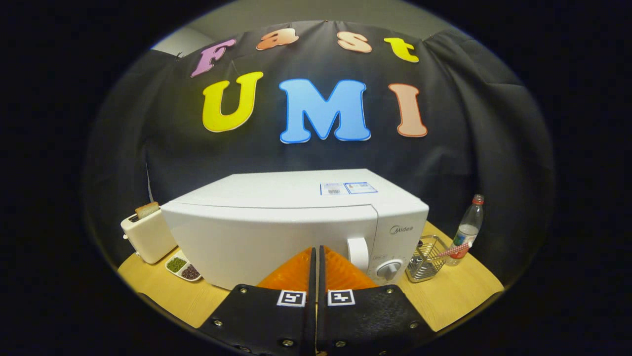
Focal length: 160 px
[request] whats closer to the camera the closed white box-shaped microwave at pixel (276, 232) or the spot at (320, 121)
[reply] the closed white box-shaped microwave at pixel (276, 232)
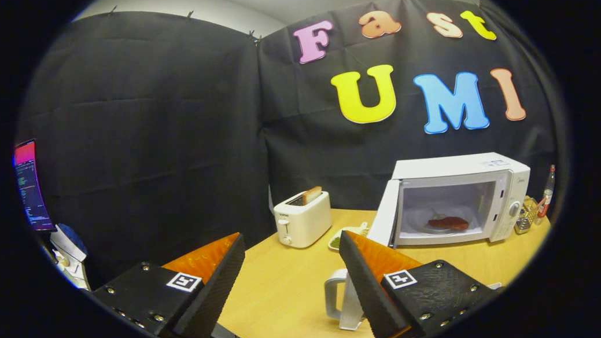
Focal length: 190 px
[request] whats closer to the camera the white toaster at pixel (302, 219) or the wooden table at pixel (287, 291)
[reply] the wooden table
